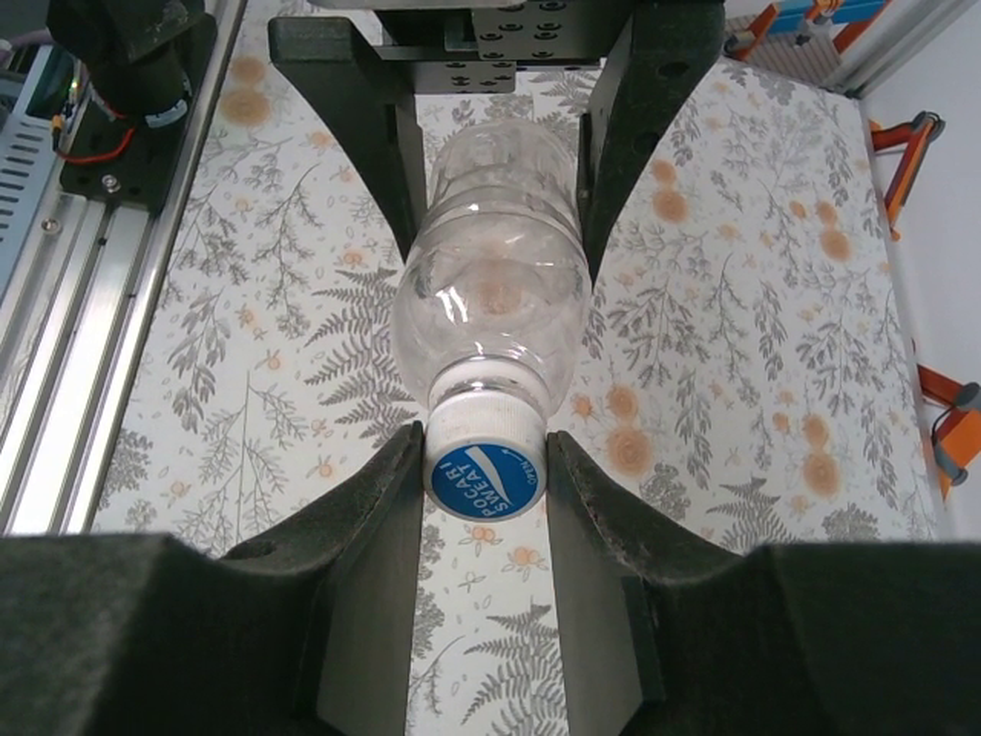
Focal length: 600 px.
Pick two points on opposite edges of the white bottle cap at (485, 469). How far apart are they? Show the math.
True span: about 3.2 cm
Edges: (485, 390), (485, 520)
Span in the image = 520 - 390 = 130 px
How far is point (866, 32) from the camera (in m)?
0.74
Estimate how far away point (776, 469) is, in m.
0.54
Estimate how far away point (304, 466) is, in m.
0.43
